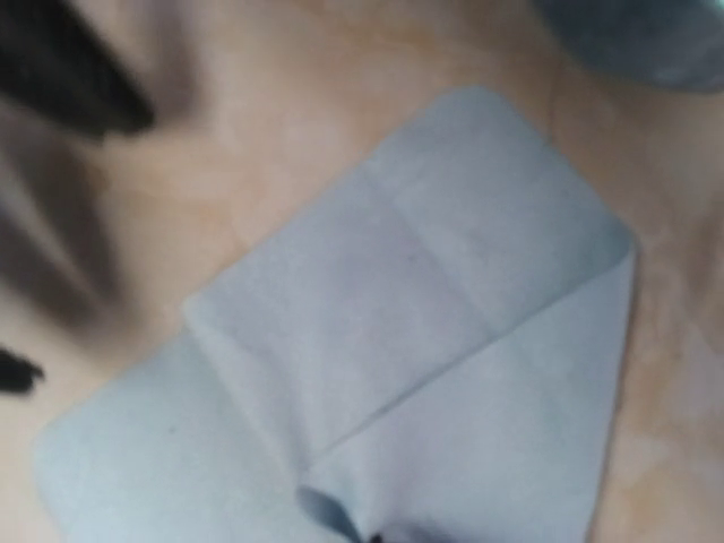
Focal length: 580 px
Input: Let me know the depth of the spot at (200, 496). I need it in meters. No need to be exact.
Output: 0.11
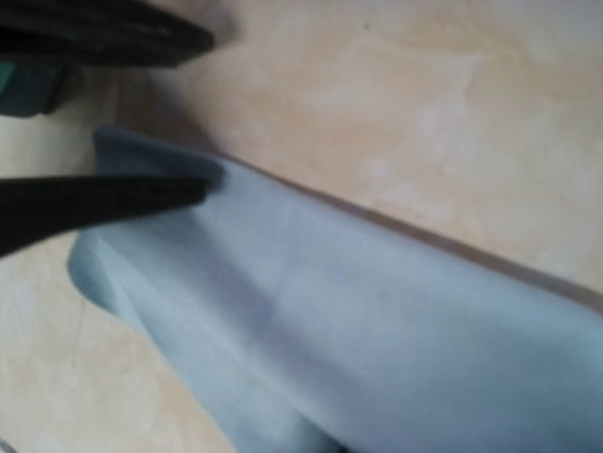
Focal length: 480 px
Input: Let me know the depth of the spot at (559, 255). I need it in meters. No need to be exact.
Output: 0.08
